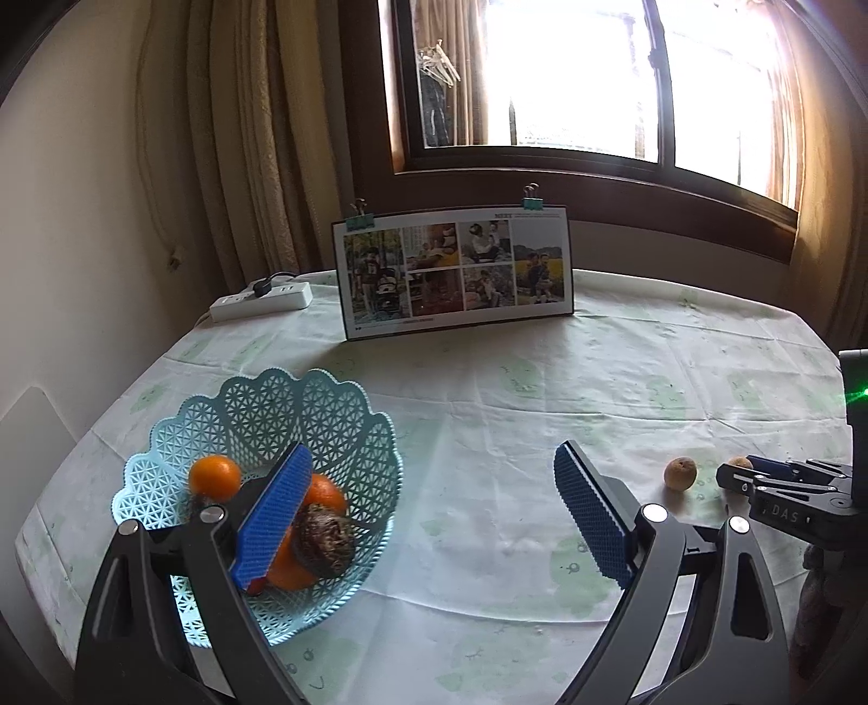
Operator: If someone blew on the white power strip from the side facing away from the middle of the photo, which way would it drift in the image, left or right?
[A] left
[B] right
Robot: [B]
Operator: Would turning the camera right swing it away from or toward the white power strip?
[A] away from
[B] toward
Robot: [A]
